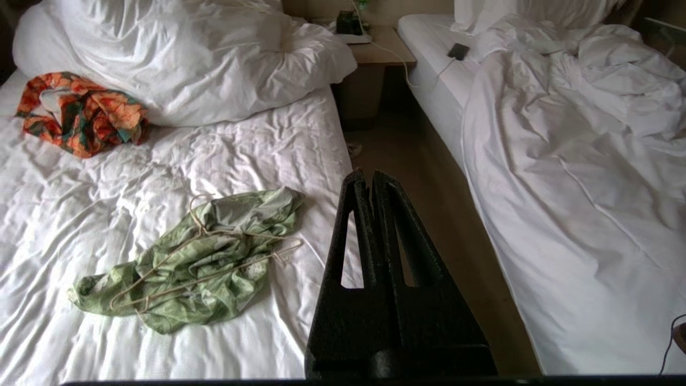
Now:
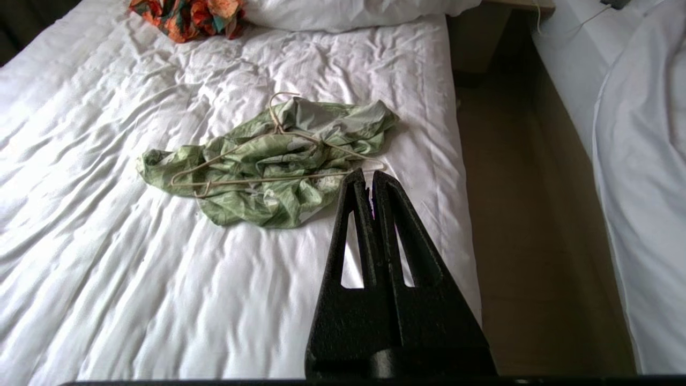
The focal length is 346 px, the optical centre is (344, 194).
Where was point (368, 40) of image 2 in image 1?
[267, 123]
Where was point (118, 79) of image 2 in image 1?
[27, 209]
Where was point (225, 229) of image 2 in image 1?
[171, 336]
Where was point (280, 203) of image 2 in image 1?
[217, 300]
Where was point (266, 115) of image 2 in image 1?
[189, 219]
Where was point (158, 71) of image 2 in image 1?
[70, 192]
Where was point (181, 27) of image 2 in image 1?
[86, 144]
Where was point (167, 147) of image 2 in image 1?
[97, 269]
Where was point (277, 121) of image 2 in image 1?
[200, 223]
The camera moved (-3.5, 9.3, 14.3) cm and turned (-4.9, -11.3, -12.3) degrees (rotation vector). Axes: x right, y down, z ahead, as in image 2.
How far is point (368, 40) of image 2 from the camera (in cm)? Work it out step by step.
In image 1: (267, 123)
Lens distortion: small
Without the rotation = (267, 123) rotated by (4.9, 11.3, 12.3) degrees = (355, 86)
Parallax in y = 86 - 40 = 46 px
Pixels from centre = 86 - 194 = -108 px
Depth = (focal length * move down - pixels from centre * move ahead) / parallax = (346 * 9.3 - (-108) * 14.3) / 46 = (3217.8 - (-1544.4)) / 46 = 4762.2 / 46 = 103.5 cm
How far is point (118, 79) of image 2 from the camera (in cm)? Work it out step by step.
In image 1: (27, 209)
Lens distortion: small
Without the rotation = (27, 209) rotated by (4.9, 11.3, 12.3) degrees = (139, 127)
Parallax in y = 127 - 79 = 48 px
Pixels from centre = 127 - 194 = -67 px
Depth = (focal length * move down - pixels from centre * move ahead) / parallax = (346 * 9.3 - (-67) * 14.3) / 48 = (3217.8 - (-958.1)) / 48 = 4175.9 / 48 = 87.0 cm
